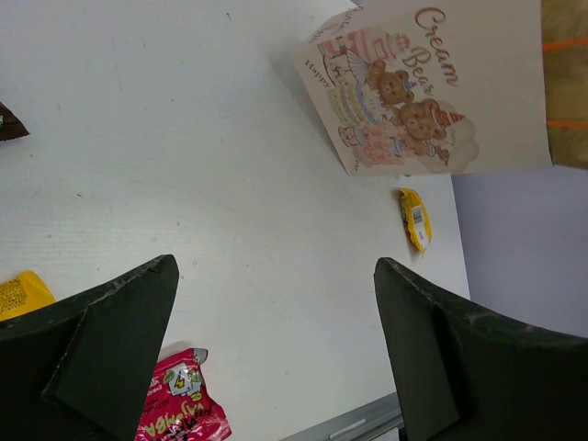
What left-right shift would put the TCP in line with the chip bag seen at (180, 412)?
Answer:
3.7 in to the left.
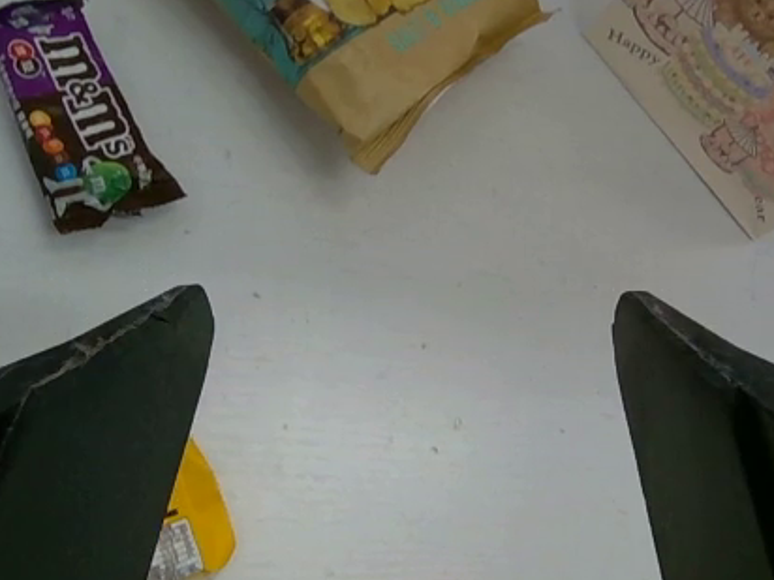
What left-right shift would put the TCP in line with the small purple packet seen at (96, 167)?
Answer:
6.2 in to the left.
